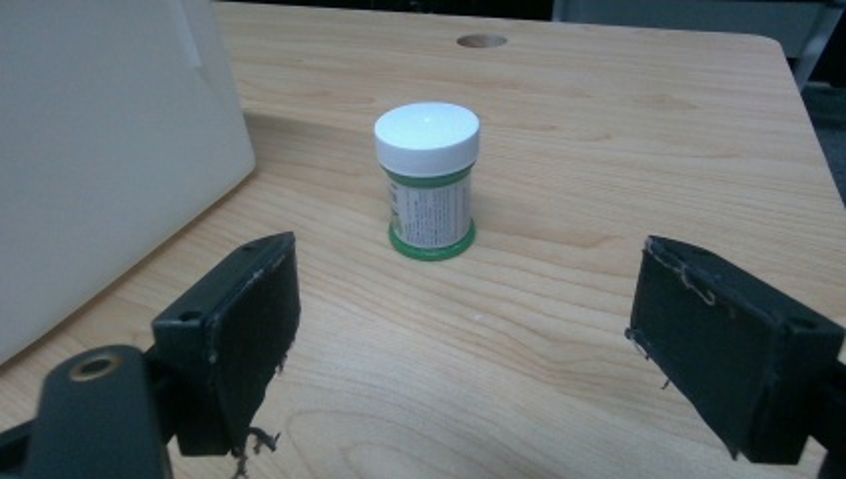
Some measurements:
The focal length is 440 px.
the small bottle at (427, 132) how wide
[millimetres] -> roughly 31 millimetres
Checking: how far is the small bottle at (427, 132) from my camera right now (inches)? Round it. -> Roughly 6 inches from the viewpoint.
